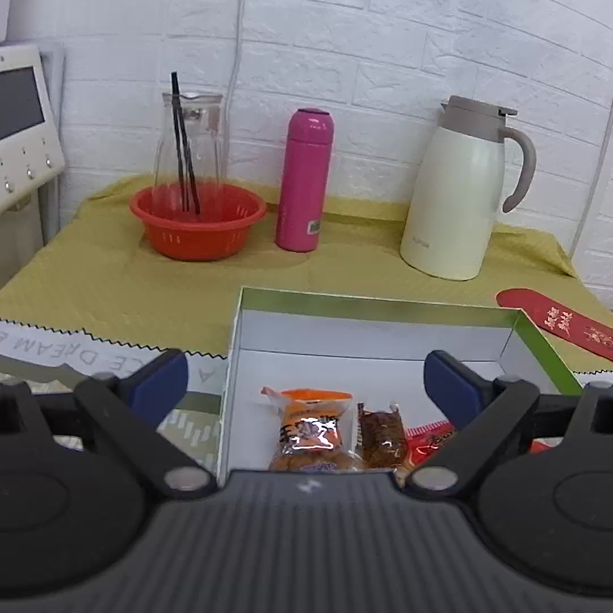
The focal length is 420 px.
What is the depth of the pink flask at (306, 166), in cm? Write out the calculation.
Actual size ~ 20.3 cm
Endpoints: (295, 250), (314, 108)
Apparent size = sqrt((314 - 295)**2 + (250 - 108)**2) = 143 px
Distance from the camera = focal length * actual size / apparent size = 420 * 20.3 / 143 = 59.6 cm
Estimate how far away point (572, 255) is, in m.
0.734
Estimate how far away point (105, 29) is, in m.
0.540
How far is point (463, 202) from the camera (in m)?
0.564
